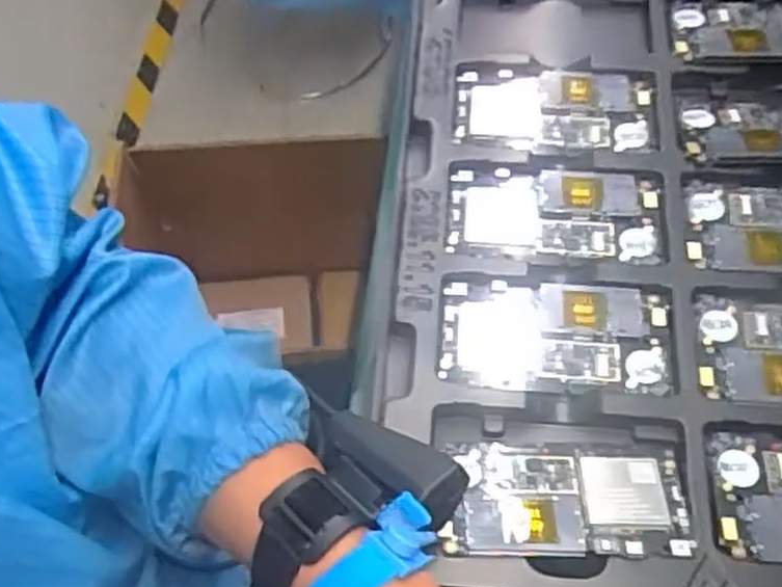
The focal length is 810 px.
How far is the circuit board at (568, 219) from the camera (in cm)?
49.0
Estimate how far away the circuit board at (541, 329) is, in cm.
45.4
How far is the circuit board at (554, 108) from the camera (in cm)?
52.8
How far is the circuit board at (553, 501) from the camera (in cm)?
40.8
